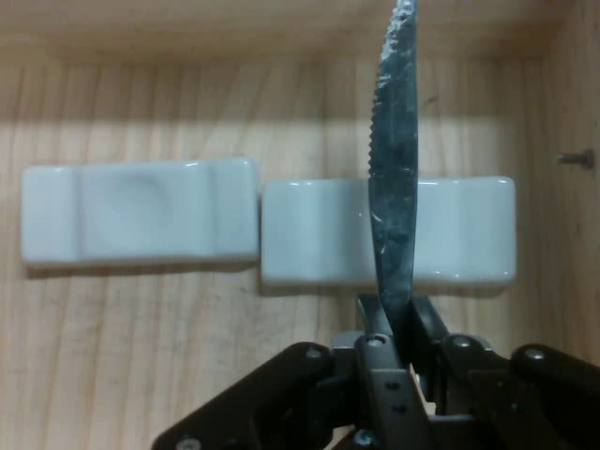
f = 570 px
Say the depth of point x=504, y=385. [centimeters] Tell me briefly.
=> From the lens, point x=504, y=385 is about 11.1 centimeters away.
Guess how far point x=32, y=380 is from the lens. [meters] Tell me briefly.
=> From where the picture was taken, point x=32, y=380 is about 0.254 meters away.
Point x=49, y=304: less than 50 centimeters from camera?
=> yes
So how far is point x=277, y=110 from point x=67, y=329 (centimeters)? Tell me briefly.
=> A straight line from point x=277, y=110 to point x=67, y=329 would be 14.1 centimeters long.
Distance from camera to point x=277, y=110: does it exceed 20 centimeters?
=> yes
